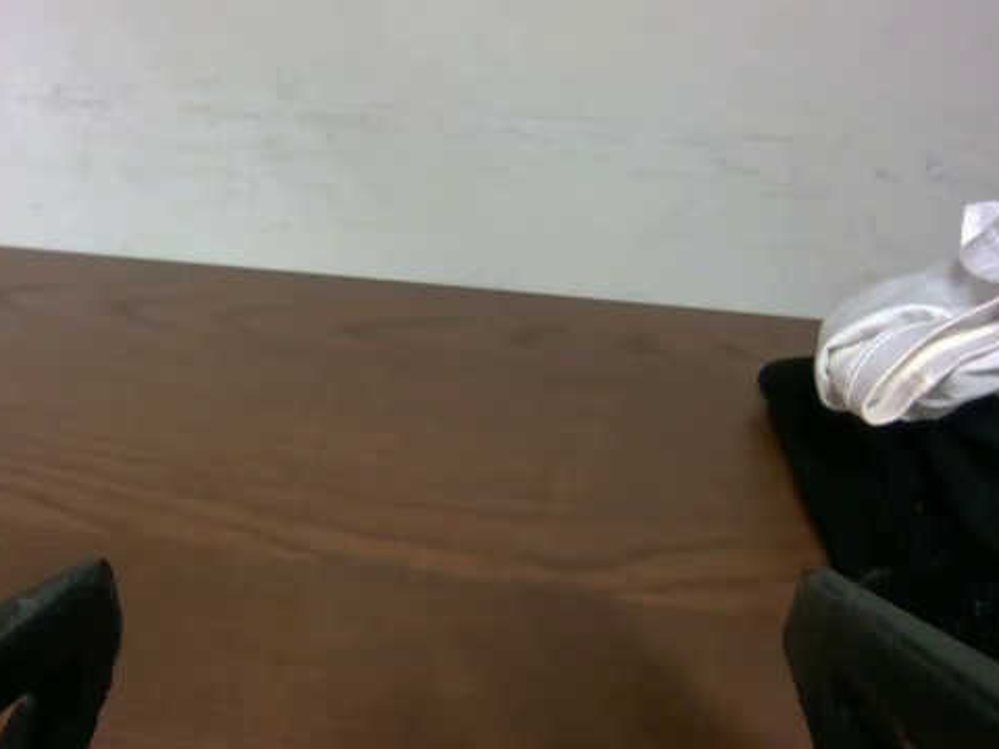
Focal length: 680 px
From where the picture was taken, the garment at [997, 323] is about 27.6 cm away.
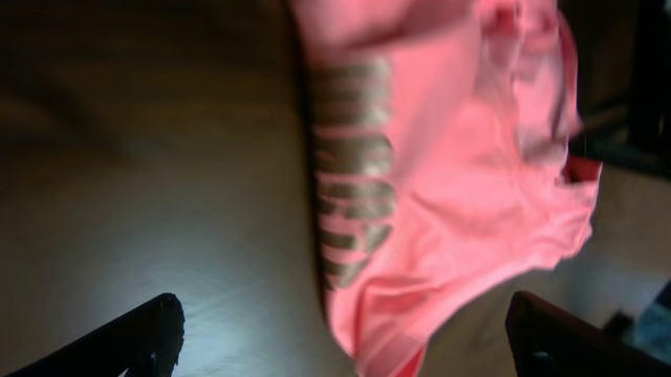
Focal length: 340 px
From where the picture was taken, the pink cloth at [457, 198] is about 19.7 cm away.
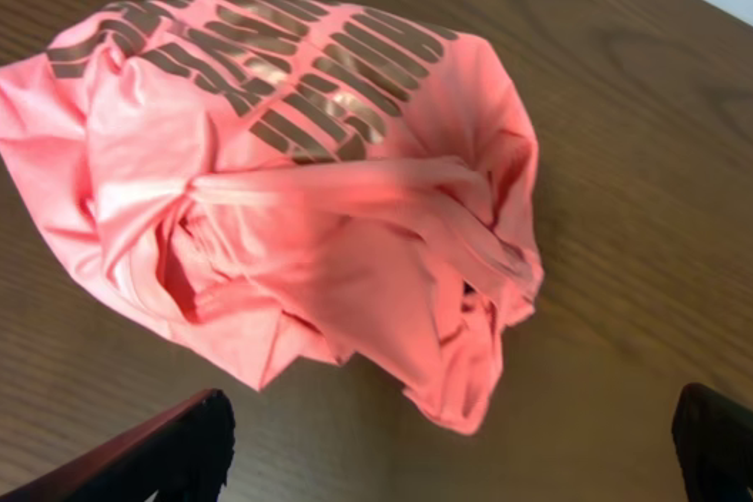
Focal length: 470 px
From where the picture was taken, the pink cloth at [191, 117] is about 23.8 cm away.
